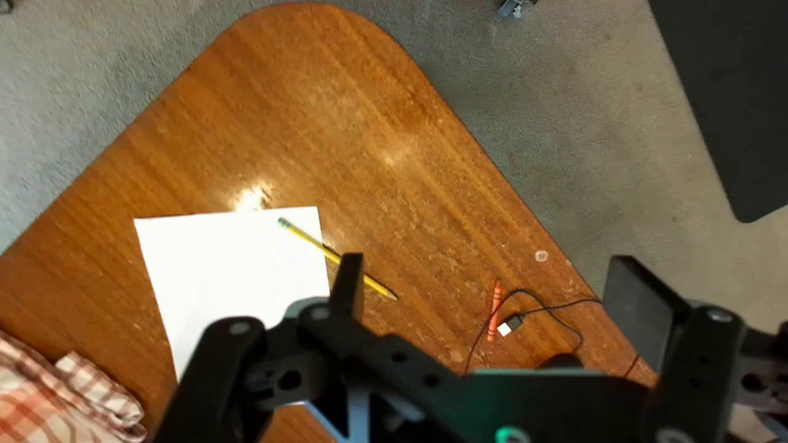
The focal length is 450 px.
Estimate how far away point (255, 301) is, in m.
0.564
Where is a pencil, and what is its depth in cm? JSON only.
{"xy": [310, 240], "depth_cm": 53.4}
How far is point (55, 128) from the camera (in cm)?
129.3
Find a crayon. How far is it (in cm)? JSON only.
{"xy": [495, 305], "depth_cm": 55.6}
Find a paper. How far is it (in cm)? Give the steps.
Pixel: (234, 271)
Opposite edges: (155, 299), (326, 252)
Span in the image = sqrt((326 - 155)**2 + (299 - 252)**2) = 177 px
Physical span ~ 22.6 cm
Depth = focal length * physical span / span in the image = 450 * 22.6 / 177 = 57.5 cm
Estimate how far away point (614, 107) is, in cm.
121.0
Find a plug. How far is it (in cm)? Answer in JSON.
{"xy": [510, 325], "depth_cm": 55.8}
